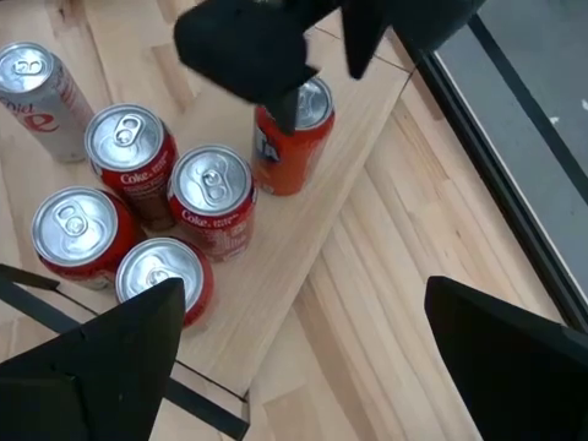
Query: How wide must the gripper open to fit around the red can at <211, 183>?
Result: 6.0 centimetres.
